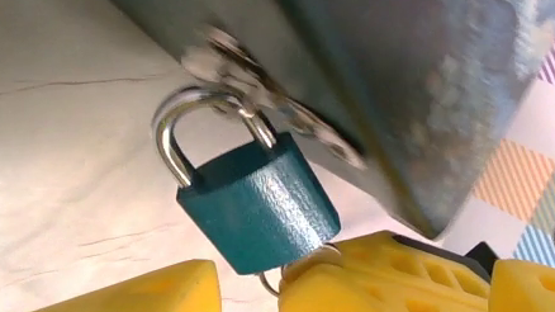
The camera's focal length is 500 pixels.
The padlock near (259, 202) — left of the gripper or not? Yes.
